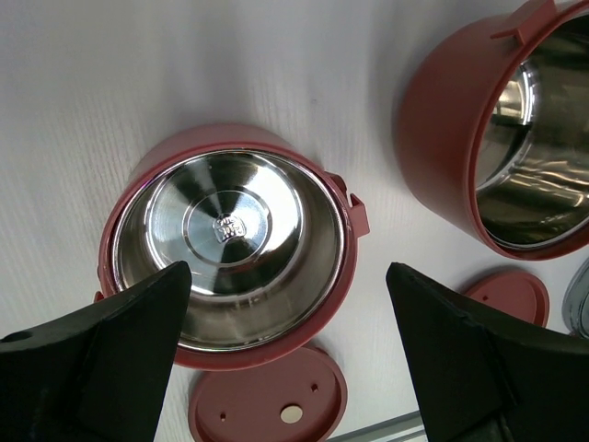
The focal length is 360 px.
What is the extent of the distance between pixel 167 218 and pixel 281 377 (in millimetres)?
177

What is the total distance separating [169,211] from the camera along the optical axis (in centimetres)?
24.2

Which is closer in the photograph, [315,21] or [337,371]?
[315,21]

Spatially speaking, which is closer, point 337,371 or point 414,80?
point 414,80

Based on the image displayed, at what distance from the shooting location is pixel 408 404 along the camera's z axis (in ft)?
1.31

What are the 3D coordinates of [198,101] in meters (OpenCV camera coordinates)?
(-0.061, -0.076, 0.222)

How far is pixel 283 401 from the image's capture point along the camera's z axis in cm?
33.3

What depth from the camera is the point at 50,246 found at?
0.23m

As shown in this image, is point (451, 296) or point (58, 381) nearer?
point (58, 381)

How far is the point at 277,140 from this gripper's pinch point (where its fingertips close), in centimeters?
9.8

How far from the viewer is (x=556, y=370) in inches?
2.21

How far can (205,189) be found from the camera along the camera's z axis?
240 mm

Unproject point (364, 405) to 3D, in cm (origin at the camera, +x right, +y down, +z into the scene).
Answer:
(7.3, 19.3, 37.9)

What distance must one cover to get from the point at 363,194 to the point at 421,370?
180mm

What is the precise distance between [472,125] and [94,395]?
19.0cm

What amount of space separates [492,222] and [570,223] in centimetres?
4.8

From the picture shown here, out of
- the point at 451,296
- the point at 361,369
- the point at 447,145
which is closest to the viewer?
the point at 451,296

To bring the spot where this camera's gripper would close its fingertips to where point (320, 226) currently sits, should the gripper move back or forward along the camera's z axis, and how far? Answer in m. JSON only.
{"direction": "forward", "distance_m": 0.095}

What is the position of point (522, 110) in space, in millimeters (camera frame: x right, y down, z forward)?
(165, -83, 259)

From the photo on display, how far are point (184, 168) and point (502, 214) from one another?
0.738ft

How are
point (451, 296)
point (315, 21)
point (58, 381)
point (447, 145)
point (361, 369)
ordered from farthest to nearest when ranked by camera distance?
point (361, 369), point (315, 21), point (447, 145), point (451, 296), point (58, 381)

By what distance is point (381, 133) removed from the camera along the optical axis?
0.26 metres

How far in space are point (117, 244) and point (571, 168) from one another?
0.29m

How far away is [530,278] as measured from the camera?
0.36 meters

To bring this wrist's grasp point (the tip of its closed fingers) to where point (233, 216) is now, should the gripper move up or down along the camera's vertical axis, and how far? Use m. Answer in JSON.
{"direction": "up", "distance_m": 0.025}

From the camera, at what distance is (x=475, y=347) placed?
0.08 metres

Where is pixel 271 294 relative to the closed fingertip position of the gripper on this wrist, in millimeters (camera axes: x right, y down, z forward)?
(-16, 31, 112)
